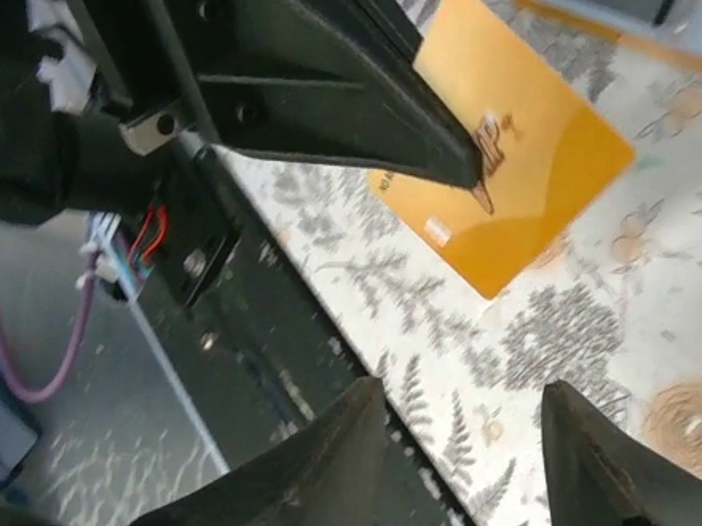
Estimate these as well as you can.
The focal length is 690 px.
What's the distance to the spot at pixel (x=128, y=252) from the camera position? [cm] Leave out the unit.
51.6

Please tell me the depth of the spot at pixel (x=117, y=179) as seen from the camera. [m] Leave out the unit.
0.464

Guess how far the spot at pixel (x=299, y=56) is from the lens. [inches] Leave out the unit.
7.3

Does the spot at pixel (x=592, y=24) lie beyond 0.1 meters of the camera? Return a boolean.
true

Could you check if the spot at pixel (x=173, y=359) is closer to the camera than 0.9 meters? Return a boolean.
true

